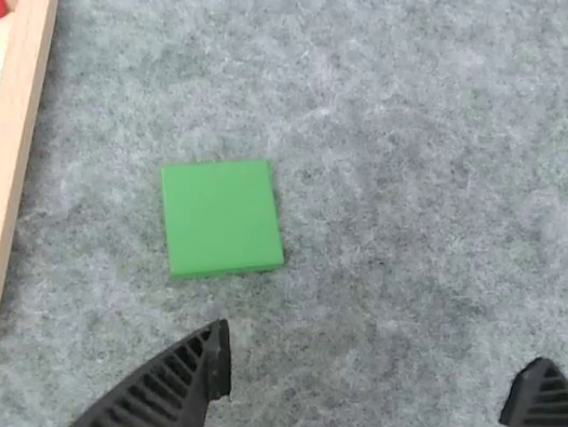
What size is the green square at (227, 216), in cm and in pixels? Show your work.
Physical size: about 3.7 cm
Endpoints: (163, 222), (277, 212)
Size in pixels = sqrt((277 - 163)^2 + (222 - 212)^2) = 114 px
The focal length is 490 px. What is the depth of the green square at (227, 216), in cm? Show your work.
Distance from the camera = focal length * physical size / size in pixels = 490 * 3.7 / 114 = 15.9 cm
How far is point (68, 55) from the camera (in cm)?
16.9
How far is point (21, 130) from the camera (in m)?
0.15
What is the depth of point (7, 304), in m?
0.15
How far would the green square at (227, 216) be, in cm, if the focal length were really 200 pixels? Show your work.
Distance from the camera = focal length * physical size / size in pixels = 200 * 3.7 / 114 = 6.5 cm
